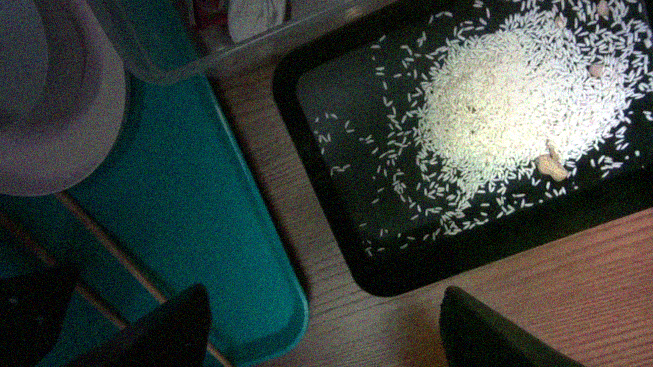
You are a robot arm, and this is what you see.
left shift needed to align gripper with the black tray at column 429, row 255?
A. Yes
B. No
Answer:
B
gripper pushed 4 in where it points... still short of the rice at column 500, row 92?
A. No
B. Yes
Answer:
B
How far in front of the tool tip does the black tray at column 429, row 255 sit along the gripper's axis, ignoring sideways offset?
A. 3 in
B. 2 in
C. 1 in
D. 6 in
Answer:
D
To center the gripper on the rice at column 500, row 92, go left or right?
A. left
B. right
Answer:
B
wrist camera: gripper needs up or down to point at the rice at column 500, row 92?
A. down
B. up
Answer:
B
